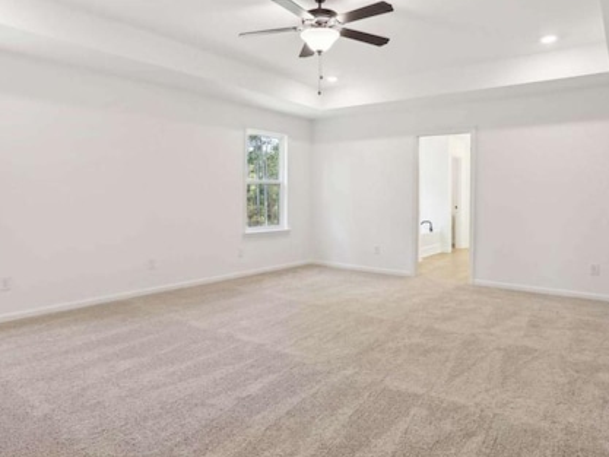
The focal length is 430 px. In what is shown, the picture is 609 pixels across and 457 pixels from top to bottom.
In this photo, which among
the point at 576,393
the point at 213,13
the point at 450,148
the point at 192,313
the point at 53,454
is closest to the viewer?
the point at 53,454

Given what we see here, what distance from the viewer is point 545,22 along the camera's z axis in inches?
151

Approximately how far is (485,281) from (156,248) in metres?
4.24

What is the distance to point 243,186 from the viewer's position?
243 inches

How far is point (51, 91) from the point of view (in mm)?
4096

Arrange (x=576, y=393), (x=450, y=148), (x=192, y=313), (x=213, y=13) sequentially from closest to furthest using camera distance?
(x=576, y=393) → (x=213, y=13) → (x=192, y=313) → (x=450, y=148)

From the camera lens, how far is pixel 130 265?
16.1ft

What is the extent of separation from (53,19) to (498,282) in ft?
18.7

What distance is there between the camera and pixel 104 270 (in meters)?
4.66

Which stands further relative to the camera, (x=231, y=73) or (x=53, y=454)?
(x=231, y=73)

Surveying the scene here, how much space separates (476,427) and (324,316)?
6.99 ft

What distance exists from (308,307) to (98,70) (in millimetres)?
3341

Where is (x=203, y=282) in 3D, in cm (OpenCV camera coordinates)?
(-133, 70, 567)

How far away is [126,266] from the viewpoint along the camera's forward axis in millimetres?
4857

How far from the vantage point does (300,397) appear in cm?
258

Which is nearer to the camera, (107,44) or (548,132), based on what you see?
(107,44)

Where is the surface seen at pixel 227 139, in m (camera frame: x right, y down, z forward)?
(-1.08, -1.25, 5.90)

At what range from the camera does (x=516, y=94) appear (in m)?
5.31

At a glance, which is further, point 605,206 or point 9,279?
point 605,206

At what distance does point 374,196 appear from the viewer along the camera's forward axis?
678 centimetres

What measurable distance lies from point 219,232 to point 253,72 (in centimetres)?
217

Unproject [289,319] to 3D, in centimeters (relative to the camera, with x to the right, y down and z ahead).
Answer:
(-14, 86, 418)

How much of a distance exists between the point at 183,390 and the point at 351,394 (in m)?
1.01
